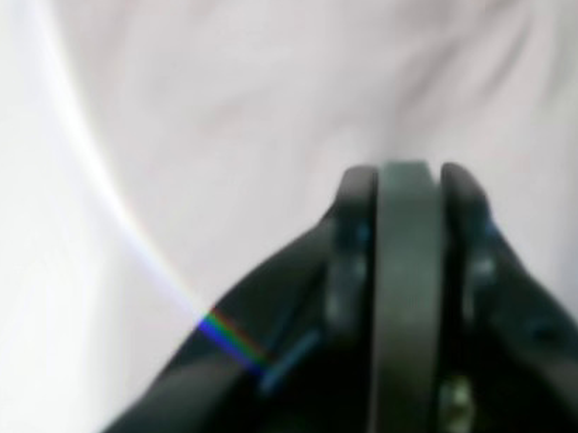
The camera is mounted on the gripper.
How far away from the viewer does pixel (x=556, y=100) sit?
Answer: 269 mm.
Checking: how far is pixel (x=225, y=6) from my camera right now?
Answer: 302 mm.
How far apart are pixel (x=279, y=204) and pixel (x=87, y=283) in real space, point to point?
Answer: 71 mm.
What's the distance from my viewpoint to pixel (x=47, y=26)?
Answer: 305 mm.
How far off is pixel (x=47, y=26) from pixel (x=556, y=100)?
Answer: 190 mm.
